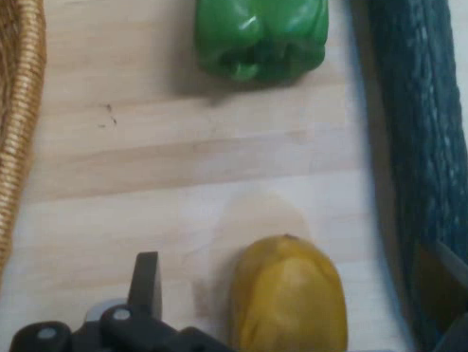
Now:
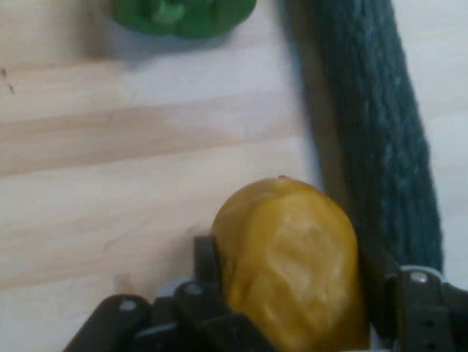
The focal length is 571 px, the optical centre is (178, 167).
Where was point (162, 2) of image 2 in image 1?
[239, 63]
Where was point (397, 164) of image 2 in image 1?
[437, 215]
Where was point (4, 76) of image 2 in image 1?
[109, 110]
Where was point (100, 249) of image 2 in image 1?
[181, 259]
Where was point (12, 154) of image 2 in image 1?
[115, 177]
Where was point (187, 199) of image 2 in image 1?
[254, 222]
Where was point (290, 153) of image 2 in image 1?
[348, 185]
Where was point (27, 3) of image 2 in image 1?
[129, 45]
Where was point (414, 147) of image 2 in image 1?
[455, 200]
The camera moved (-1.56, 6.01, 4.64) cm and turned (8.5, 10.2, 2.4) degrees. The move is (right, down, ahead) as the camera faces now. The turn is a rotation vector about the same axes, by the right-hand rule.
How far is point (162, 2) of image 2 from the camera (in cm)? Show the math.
Same point in image 1: (239, 63)
Lens distortion: small
Without the rotation = (239, 63) rotated by (-8.5, -10.2, -2.4) degrees = (134, 149)
Shift in y = 149 − 2 = 147 px
Pixels from centre = 149 − 167 = -18 px
Depth = (focal length × move down − pixels from centre × move ahead) ÷ shift = (571 × 6.01 − (-18) × 4.64) ÷ 147 = (3431.71 − (-83.52)) ÷ 147 = 3515.23 ÷ 147 = 23.9 cm
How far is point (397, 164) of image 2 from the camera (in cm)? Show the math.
Same point in image 1: (437, 215)
Lens distortion: small
Without the rotation = (437, 215) rotated by (-8.5, -10.2, -2.4) degrees = (330, 288)
Shift in y = 288 − 164 = 124 px
Pixels from centre = 288 − 167 = 121 px
Depth = (focal length × move down − pixels from centre × move ahead) ÷ shift = (571 × 6.01 − 121 × 4.64) ÷ 124 = (3431.71 − 561.44) ÷ 124 = 2870.27 ÷ 124 = 23.1 cm
